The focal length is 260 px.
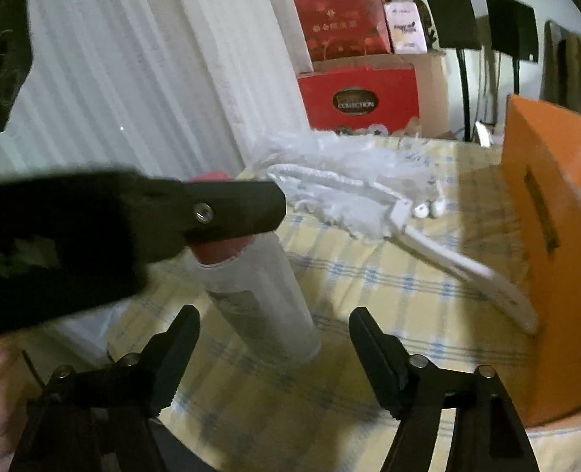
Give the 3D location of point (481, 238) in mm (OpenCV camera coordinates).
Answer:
(171, 1, 179)

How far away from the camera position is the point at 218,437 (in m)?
0.120

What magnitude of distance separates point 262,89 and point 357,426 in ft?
1.617

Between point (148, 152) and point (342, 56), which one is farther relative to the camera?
point (342, 56)

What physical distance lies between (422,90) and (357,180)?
54.6 centimetres

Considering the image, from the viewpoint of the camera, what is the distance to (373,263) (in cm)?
18.7

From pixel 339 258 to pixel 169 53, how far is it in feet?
1.396

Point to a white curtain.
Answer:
(135, 69)

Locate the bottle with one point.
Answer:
[260,292]

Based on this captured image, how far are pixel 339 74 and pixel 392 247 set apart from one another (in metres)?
0.507

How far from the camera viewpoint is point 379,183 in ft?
0.632

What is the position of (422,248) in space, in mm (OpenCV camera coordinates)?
(101, 9, 175)

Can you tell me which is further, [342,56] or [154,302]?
[342,56]

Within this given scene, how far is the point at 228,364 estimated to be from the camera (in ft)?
0.533

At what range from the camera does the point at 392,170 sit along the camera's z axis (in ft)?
0.624

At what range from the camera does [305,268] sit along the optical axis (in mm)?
207

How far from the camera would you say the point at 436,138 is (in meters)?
0.602

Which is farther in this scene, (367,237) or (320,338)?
(367,237)

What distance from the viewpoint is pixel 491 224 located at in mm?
181
